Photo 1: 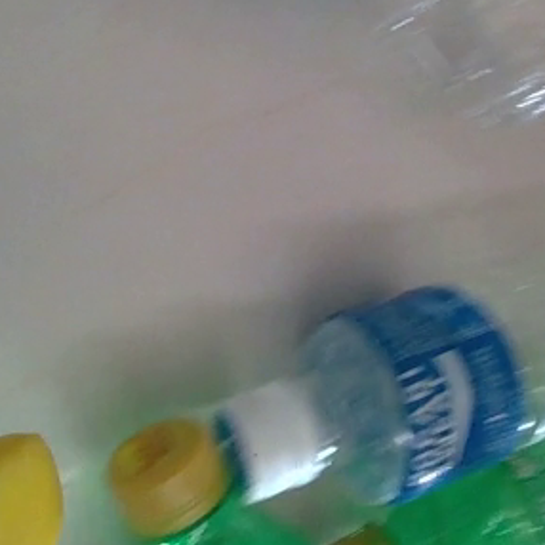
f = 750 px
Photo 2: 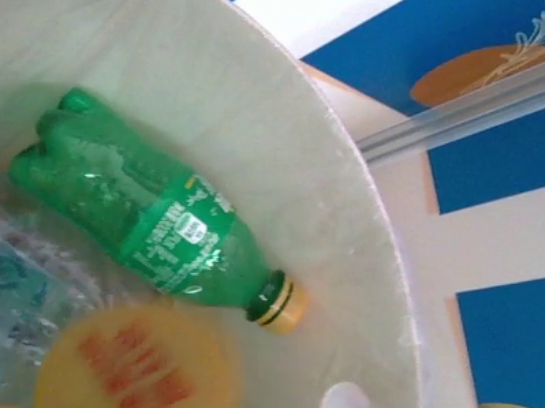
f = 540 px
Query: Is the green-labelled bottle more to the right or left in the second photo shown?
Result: left
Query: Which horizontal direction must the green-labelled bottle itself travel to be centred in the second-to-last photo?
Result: left
